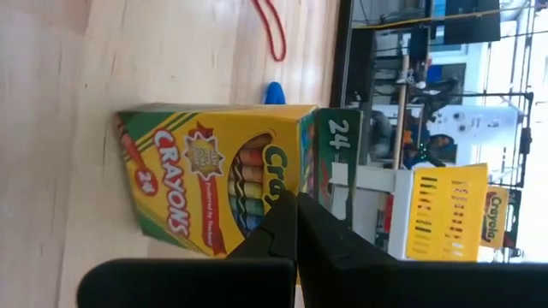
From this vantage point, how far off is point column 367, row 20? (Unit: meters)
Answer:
3.19 m
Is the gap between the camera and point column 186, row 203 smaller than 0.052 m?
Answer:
No
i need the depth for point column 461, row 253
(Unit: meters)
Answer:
0.25 m
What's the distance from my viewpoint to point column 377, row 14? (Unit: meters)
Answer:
3.18 m
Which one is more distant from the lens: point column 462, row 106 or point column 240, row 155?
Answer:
Point column 462, row 106
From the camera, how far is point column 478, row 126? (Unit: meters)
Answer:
2.83 m
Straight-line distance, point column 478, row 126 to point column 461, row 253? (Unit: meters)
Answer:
3.26 m
